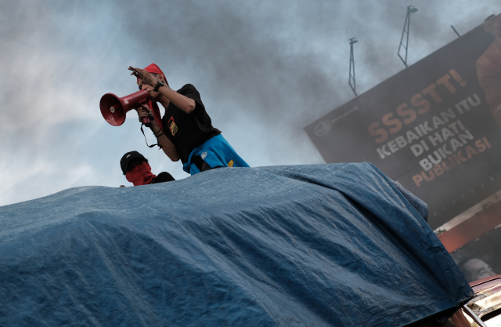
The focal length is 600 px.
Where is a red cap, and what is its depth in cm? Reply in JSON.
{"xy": [154, 70], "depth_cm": 451.7}
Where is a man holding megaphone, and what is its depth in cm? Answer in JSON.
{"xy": [185, 125], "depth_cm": 411.8}
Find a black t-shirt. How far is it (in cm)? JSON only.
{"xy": [188, 125], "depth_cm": 409.8}
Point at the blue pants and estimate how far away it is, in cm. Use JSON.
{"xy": [213, 156], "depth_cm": 392.6}
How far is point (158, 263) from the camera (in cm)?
253.6
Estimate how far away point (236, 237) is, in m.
2.73
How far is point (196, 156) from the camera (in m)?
4.01
